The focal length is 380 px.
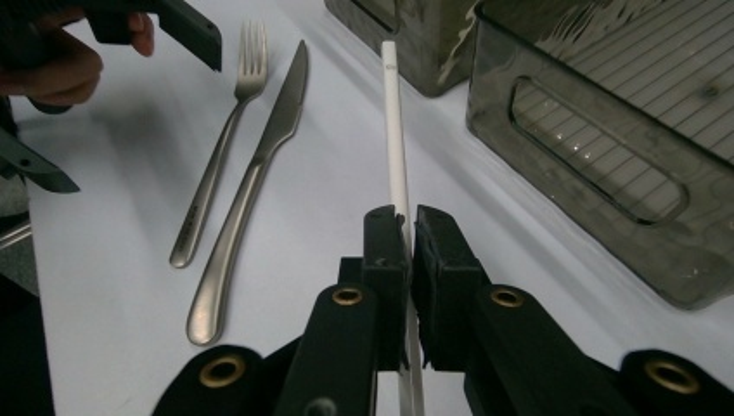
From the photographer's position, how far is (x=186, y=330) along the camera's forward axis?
192mm

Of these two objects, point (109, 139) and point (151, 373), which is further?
point (109, 139)

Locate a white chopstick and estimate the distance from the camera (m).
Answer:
(393,129), 0.116 m

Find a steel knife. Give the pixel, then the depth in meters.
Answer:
(260, 174), 0.236 meters

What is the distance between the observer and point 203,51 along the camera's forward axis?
0.20 meters

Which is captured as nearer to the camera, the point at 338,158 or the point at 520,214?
the point at 520,214

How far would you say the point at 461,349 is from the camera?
0.249 feet

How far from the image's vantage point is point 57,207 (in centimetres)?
24.9

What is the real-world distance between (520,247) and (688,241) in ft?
0.22

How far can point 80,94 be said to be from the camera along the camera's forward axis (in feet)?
0.74

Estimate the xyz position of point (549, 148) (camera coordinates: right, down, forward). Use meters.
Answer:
(0.089, -0.029, 0.181)

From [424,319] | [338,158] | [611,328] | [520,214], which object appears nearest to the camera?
[424,319]

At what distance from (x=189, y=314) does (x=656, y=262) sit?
223mm

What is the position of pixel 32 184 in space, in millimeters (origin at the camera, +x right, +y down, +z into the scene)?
(-235, -17, 263)

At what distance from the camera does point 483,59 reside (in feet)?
0.60

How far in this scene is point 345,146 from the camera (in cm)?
24.2

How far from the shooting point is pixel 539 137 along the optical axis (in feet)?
0.60

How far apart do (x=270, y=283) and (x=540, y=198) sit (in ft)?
0.50

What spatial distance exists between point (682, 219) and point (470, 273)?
0.386 feet
